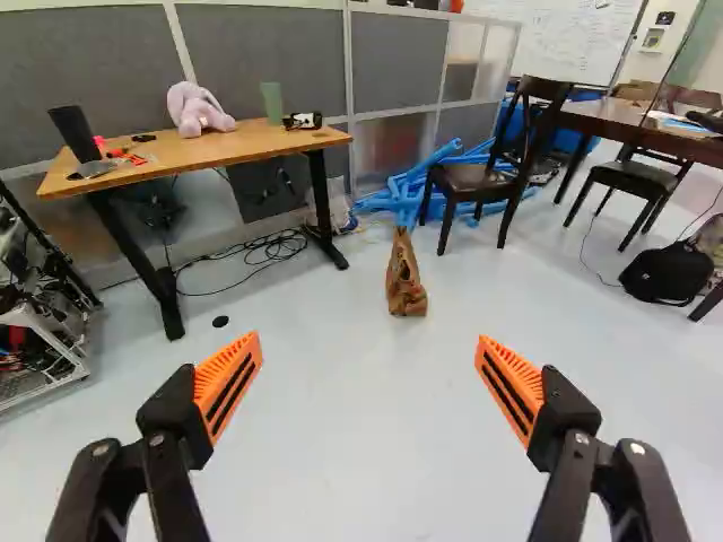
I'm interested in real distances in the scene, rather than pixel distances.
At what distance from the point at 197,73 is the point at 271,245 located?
93.1cm

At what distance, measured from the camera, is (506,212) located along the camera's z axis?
5.365ft

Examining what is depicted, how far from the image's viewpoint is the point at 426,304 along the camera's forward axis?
4.140 feet

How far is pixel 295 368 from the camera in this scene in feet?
3.645

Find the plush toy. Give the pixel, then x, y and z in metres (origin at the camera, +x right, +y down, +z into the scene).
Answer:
(193, 112), at (-0.766, -0.726, 1.138)

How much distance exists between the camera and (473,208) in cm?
207.8

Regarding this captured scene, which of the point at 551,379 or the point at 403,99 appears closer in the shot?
the point at 551,379

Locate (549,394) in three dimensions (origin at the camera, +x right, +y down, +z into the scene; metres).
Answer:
(0.073, 0.046, 0.110)

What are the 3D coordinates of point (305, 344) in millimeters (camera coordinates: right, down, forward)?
(-299, 281, 1202)

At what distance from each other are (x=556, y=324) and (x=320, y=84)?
6.010 feet

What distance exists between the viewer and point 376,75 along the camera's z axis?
1742 mm

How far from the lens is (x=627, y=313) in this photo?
4.432 feet

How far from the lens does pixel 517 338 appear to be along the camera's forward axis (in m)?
1.231

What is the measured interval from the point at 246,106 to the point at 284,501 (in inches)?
68.66

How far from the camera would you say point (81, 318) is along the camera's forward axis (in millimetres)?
1146

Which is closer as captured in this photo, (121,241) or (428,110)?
(121,241)

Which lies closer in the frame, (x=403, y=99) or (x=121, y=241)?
(x=121, y=241)

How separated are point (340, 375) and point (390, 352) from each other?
23.3 centimetres
